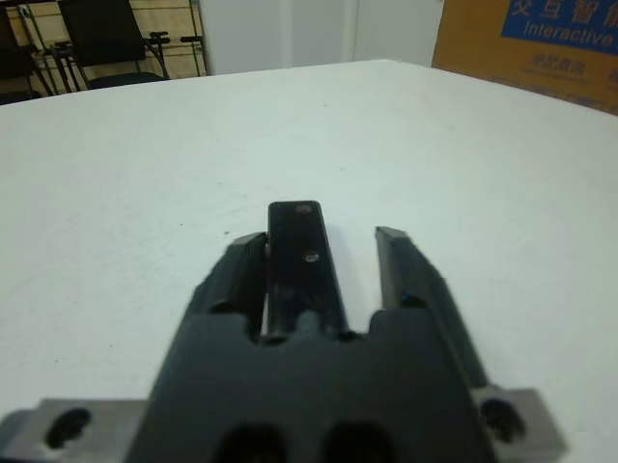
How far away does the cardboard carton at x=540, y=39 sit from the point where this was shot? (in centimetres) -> Looks like 130 cm.
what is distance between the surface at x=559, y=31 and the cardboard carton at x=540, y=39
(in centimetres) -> I'd say 9 cm.
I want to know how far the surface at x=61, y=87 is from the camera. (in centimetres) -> Roughly 176 cm.
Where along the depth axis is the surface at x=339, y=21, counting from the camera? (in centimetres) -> It's about 240 cm away.
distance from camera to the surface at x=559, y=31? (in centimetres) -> Its depth is about 122 cm.
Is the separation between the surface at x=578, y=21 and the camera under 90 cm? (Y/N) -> N
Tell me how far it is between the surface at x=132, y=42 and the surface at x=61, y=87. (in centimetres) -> ~53 cm
